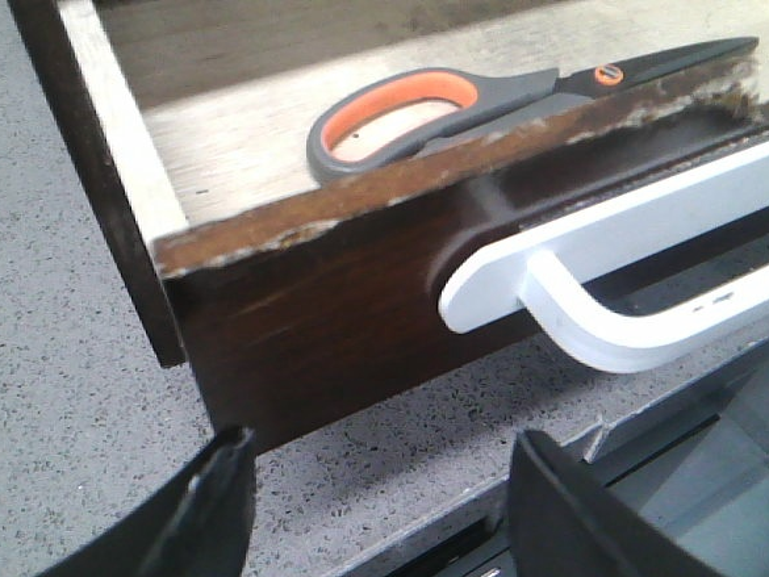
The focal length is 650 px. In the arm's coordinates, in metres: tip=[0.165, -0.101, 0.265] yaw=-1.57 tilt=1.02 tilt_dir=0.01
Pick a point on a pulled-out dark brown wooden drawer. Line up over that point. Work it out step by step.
Pulled-out dark brown wooden drawer: at (346, 308)
Spot straight below the gripper: below the picture
Gap right in the picture: about -0.008 m
Gap up in the picture: about 0.033 m
Picture right, in the arm's axes = (cos(yaw), sin(yaw)) = (cos(-1.57), sin(-1.57)) = (0.001, -1.000)
Picture up, in the arm's axes = (-sin(yaw), cos(yaw)) = (1.000, 0.001)
Move = gap right * picture right + gap up * picture up = -0.008 * (0.001, -1.000) + 0.033 * (1.000, 0.001) = (0.033, 0.008) m
New position = tip + move = (0.165, -0.101) + (0.033, 0.008) = (0.198, -0.093) m
Distance to move = sqrt(0.033^2 + 0.008^2) = 0.034 m
Lined up to begin with (within 0.02 m)? 0.034 >= 0.02, so no
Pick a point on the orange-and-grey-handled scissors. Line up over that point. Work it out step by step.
Orange-and-grey-handled scissors: at (492, 103)
Spot straight below the gripper: below the picture
Gap right in the picture: about 0.044 m
Gap up in the picture: about 0.177 m
Picture right, in the arm's axes = (cos(yaw), sin(yaw)) = (cos(-1.57), sin(-1.57)) = (0.001, -1.000)
Picture up, in the arm's axes = (-sin(yaw), cos(yaw)) = (1.000, 0.001)
Move = gap right * picture right + gap up * picture up = 0.044 * (0.001, -1.000) + 0.177 * (1.000, 0.001) = (0.177, -0.044) m
New position = tip + move = (0.165, -0.101) + (0.177, -0.044) = (0.342, -0.145) m
Distance to move = sqrt(0.177^2 + (-0.044)^2) = 0.182 m
Lined up to begin with (within 0.02 m)? 0.182 >= 0.02, so no
